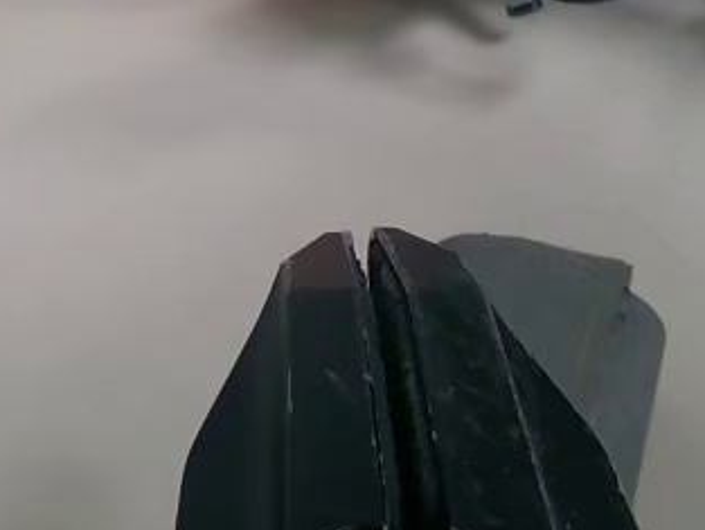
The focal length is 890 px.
pixel (345, 364)/pixel (287, 23) closer to camera: Pixel (345, 364).
which farther pixel (413, 10) or pixel (280, 276): Pixel (413, 10).
closer to viewer pixel (242, 418) vs pixel (453, 68): Pixel (242, 418).
dist pixel (422, 393) to pixel (287, 23): 310 millimeters.
